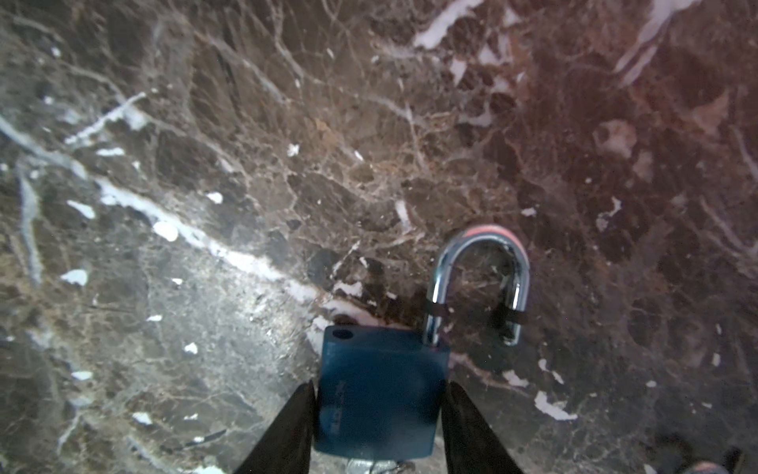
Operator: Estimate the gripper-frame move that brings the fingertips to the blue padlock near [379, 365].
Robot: Travel 0.2 centimetres right, 1.7 centimetres up and 0.1 centimetres back.
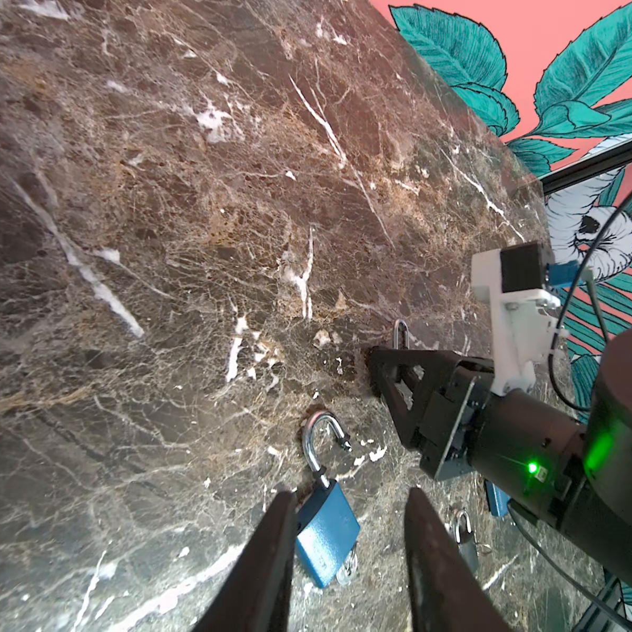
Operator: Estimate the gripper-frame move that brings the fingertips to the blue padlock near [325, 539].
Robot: Travel 1.0 centimetres left, 13.8 centimetres down and 7.8 centimetres forward.
